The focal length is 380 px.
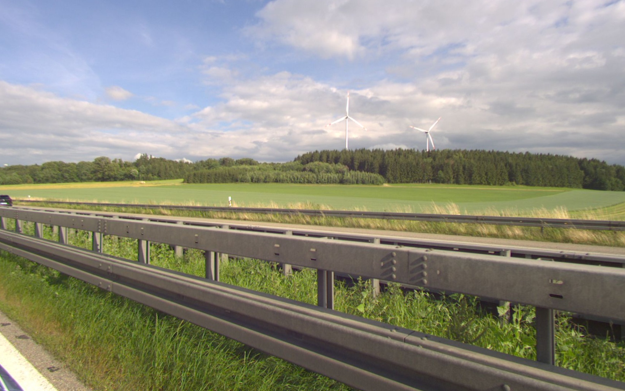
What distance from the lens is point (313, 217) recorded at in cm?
2003

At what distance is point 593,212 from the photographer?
1372 centimetres

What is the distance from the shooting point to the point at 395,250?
441 inches

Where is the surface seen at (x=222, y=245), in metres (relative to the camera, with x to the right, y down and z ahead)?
(-2.91, 1.57, 12.25)

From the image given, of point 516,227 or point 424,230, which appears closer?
point 516,227

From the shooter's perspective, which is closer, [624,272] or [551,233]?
[624,272]

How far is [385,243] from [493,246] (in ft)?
10.4

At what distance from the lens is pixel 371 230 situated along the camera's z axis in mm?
17322

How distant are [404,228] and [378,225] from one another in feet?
4.17

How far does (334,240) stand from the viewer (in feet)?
43.0

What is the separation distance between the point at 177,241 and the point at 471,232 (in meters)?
11.0

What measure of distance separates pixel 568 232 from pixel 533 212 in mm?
1701

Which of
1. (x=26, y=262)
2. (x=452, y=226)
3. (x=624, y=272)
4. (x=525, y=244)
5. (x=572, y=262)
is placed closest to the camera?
(x=26, y=262)

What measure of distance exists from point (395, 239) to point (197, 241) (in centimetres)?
703

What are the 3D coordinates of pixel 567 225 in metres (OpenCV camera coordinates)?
(8.53, 0.96, 13.11)

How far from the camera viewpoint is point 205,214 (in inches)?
1016

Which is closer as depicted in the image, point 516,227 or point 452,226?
point 516,227

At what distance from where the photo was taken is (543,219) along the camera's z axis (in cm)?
1355

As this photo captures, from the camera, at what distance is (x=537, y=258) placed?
9521 millimetres

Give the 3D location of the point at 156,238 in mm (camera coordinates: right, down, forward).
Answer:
(-6034, 1615, 14571)

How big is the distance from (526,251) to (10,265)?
11.8 meters

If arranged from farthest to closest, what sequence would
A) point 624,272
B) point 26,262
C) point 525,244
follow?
point 525,244 > point 624,272 > point 26,262

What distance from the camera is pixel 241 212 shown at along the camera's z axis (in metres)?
23.6
